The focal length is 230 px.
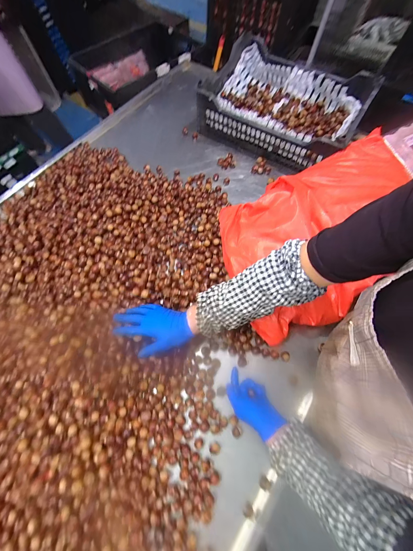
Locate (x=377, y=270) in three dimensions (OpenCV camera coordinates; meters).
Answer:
(0.228, -0.006, 0.301)

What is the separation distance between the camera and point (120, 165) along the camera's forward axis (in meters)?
0.776

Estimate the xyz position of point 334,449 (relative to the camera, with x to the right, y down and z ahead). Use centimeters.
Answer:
(21.6, 29.4, 38.2)

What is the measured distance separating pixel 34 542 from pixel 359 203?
962 millimetres

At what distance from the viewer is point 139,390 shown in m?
0.522

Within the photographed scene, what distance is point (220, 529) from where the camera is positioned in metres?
0.450

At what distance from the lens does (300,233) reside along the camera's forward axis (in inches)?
21.65

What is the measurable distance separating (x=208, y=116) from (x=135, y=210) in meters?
0.426

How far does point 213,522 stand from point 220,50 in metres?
1.848

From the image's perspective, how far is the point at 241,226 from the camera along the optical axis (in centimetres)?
61.8

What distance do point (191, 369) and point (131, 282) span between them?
271 millimetres

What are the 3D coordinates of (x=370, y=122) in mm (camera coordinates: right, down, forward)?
(786, -729, 1083)

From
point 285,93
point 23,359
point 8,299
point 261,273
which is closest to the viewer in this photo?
point 261,273

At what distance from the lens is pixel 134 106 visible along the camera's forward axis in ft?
2.844

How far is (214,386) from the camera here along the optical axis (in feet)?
1.769

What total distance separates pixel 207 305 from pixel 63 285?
401 millimetres

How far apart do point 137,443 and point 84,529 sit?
147 mm

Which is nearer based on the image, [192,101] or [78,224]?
[78,224]

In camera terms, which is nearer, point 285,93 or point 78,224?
point 78,224

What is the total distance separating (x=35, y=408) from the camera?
1.524 ft

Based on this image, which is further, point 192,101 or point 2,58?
point 2,58

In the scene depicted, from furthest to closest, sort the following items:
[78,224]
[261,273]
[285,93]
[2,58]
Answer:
[2,58] > [285,93] > [78,224] > [261,273]

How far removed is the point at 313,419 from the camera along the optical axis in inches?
18.18
